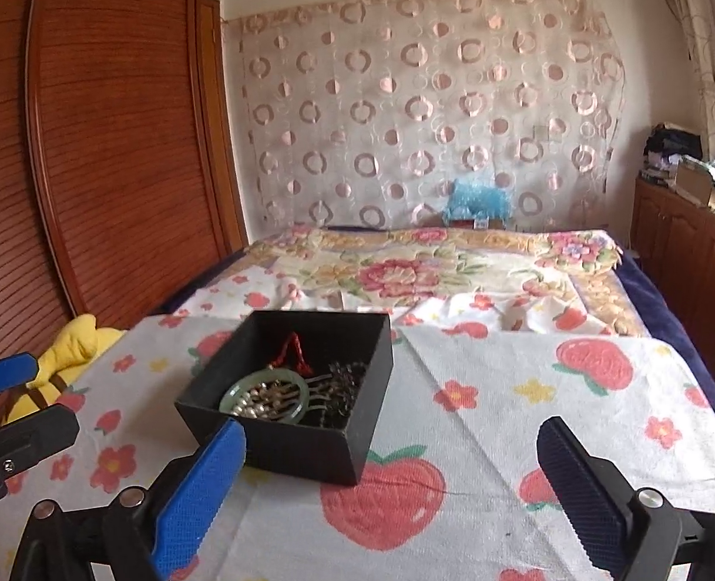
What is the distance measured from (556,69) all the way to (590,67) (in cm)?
21.0

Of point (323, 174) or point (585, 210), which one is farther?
point (323, 174)

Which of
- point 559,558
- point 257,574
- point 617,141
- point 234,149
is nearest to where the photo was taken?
point 559,558

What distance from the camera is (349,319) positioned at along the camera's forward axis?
29.6 cm

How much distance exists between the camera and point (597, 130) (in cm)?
153.9

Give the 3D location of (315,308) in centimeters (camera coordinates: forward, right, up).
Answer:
(101.0, -11.9, -4.8)

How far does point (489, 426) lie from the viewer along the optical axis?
237 mm

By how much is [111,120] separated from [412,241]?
1.159 metres

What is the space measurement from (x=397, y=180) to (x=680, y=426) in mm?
2014

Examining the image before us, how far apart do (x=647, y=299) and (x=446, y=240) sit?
764 mm

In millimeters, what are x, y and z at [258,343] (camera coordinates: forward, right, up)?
(321, -91, -48)

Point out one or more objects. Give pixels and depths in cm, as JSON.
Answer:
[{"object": "box", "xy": [299, 442], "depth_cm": 19.7}]

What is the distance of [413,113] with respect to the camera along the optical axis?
1854mm

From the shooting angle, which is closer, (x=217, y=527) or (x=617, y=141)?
(x=217, y=527)

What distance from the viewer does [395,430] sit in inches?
9.79

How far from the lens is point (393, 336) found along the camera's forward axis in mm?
359

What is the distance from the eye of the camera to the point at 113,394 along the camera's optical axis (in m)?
0.322

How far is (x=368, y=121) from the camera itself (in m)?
1.935
